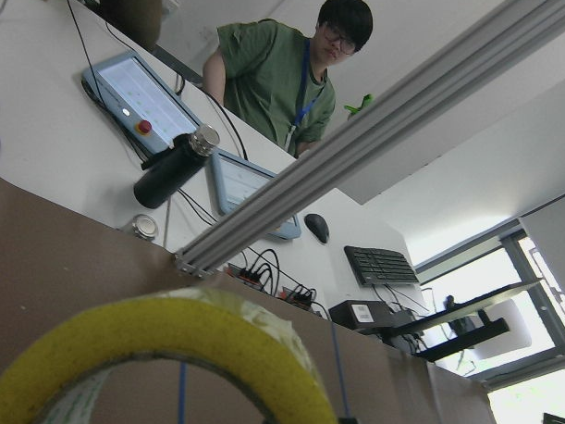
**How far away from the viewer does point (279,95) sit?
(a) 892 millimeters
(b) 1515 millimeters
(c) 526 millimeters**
b

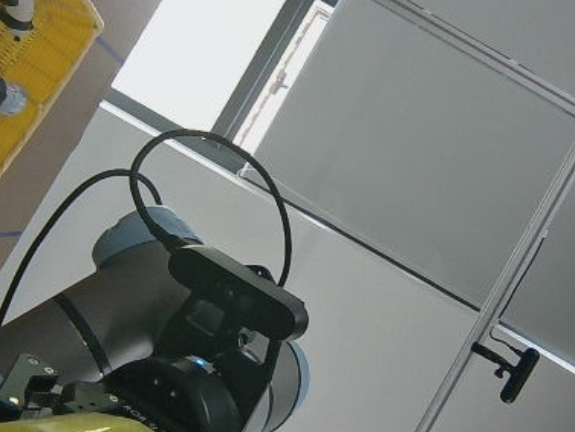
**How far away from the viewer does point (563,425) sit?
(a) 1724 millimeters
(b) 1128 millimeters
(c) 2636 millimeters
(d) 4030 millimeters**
c

